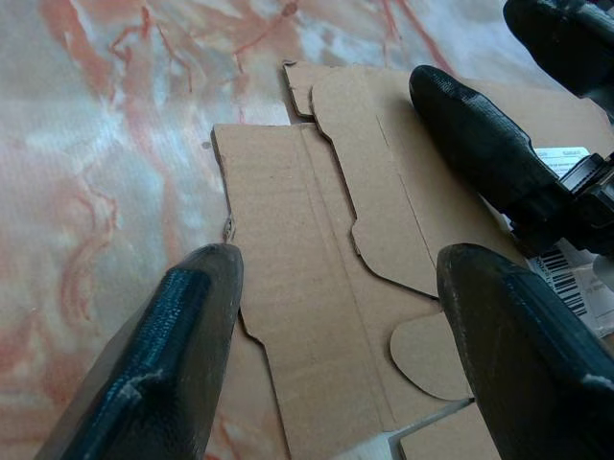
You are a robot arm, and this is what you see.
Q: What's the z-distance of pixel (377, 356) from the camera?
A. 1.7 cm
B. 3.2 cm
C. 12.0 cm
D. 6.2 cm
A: C
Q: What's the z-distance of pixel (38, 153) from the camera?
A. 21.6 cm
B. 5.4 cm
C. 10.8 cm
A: C
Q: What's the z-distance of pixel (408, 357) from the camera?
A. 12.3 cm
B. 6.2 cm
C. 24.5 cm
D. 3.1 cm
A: A
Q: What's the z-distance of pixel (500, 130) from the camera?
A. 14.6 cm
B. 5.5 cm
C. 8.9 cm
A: A
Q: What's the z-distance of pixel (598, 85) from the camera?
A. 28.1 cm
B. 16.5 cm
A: B
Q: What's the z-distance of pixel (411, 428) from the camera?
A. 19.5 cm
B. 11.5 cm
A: B
